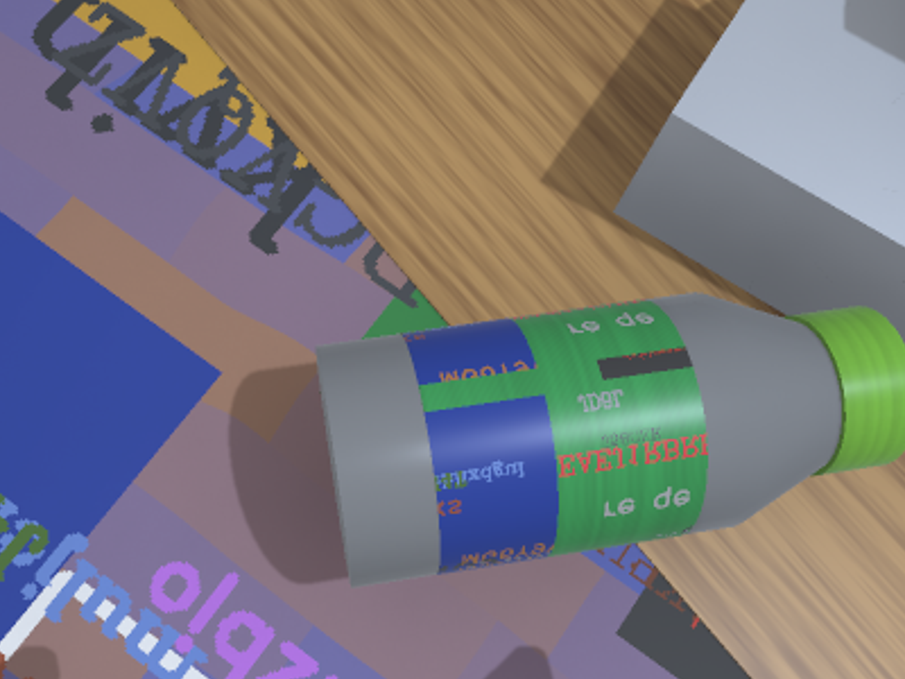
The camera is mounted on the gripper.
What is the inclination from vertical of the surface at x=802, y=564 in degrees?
Roughly 90 degrees.

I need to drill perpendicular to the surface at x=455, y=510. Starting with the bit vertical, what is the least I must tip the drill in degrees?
Roughly 39 degrees.

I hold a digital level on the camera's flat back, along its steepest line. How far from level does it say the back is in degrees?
Roughly 21 degrees.

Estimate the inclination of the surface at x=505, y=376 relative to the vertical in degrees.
Roughly 74 degrees.

